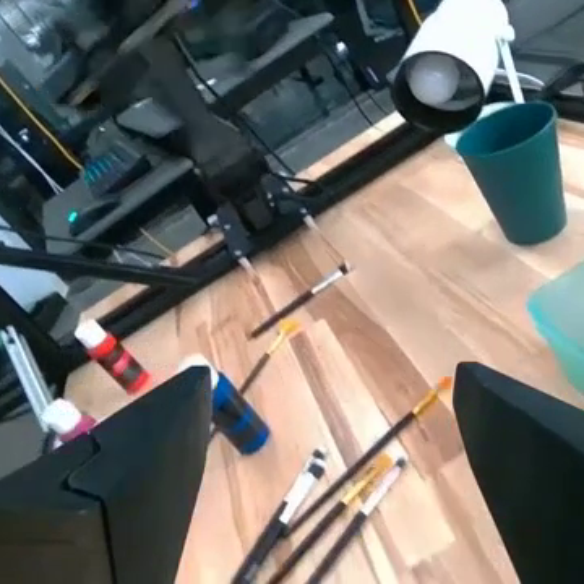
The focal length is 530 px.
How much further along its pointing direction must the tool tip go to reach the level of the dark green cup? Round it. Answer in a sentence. Along the tool axis, the dark green cup sits beyond the tool tip by 34cm.
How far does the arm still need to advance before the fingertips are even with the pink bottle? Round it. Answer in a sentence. The forward offset of the pink bottle from the gripper's fingertips along the approach axis is 31cm.
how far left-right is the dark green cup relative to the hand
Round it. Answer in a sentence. The left-right offset of the dark green cup with respect to the end effector is 17cm to the right.
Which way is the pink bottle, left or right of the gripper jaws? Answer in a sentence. From the hand's current position, the pink bottle is to the left.
